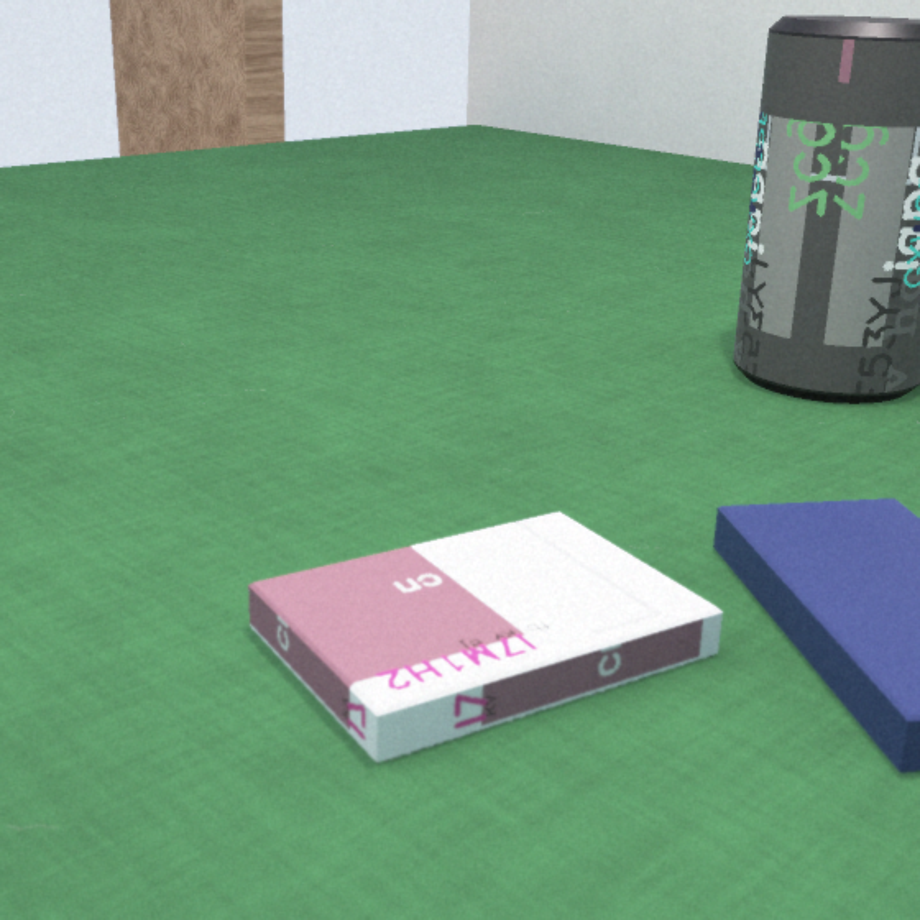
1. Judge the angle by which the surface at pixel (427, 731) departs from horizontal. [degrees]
90°.
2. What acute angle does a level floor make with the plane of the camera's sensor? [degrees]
69°.
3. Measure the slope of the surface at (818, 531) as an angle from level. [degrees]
0°.
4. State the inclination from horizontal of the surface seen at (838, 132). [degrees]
90°.
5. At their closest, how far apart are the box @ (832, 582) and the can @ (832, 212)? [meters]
0.109 m.
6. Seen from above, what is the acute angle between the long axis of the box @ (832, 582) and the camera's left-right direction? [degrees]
80°.
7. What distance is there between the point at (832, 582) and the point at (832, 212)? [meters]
0.173 m.
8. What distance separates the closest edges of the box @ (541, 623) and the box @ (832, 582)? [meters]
0.018 m.
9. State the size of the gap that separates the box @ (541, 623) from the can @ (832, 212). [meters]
0.153 m.
